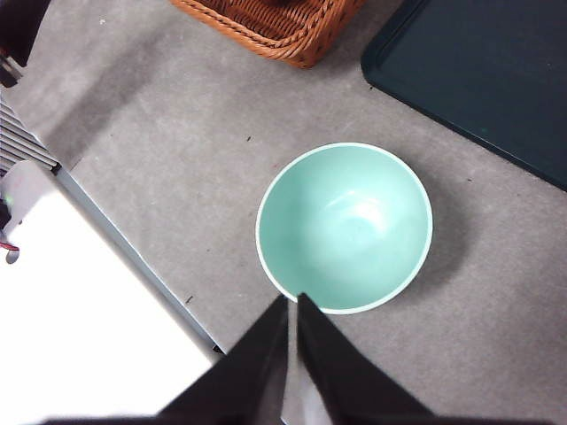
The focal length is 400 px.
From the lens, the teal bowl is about 324 millimeters away.
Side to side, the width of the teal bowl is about 128 millimeters.
